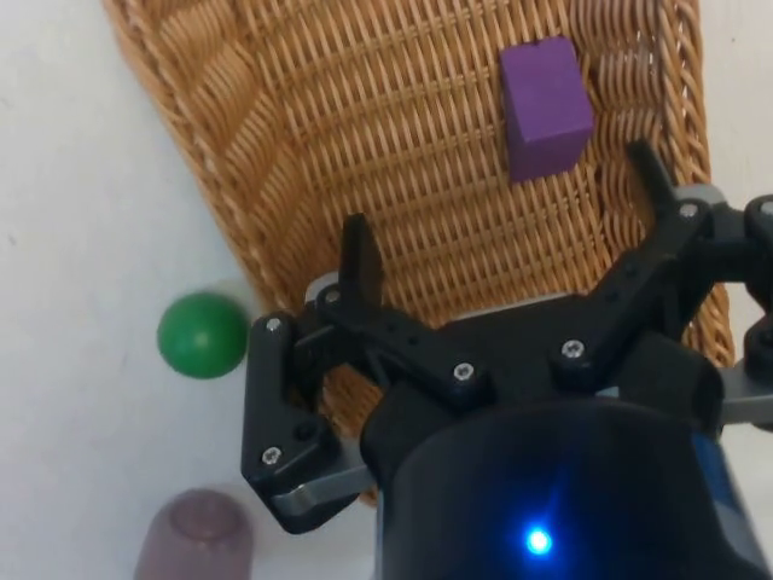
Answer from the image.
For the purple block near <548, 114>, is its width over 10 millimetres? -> Yes
